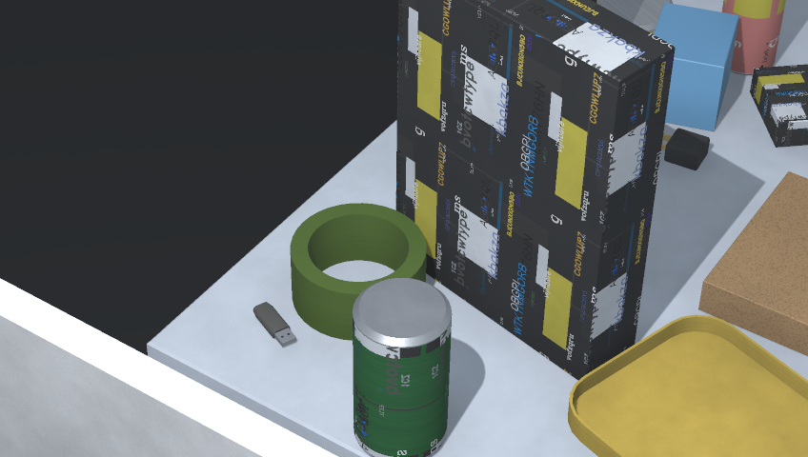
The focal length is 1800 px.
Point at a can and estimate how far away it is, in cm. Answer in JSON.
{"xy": [401, 367], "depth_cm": 118.4}
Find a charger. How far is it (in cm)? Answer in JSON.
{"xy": [685, 149], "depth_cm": 148.8}
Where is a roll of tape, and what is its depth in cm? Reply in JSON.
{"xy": [346, 244], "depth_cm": 139.5}
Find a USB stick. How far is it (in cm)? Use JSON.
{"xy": [274, 324], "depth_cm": 134.2}
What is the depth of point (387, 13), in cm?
281.7
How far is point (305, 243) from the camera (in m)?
1.351
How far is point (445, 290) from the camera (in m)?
1.384
